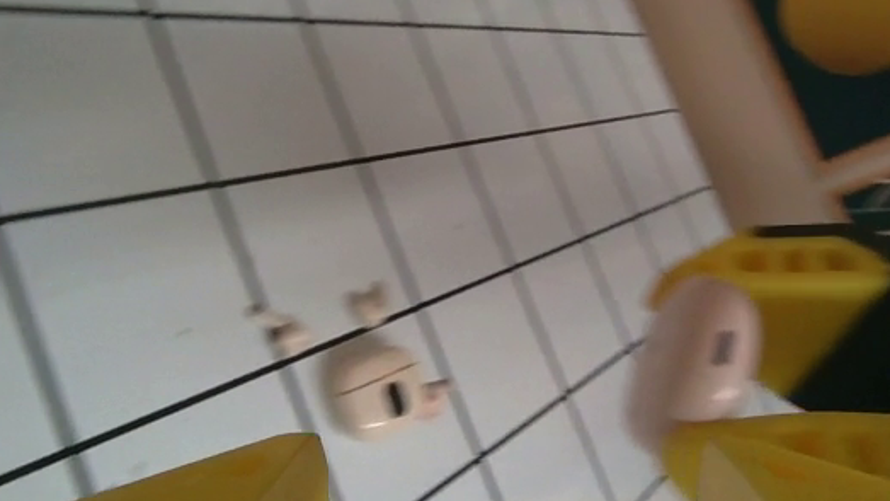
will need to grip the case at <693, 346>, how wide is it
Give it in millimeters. approx. 28 mm
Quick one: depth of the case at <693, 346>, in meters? approx. 0.160 m
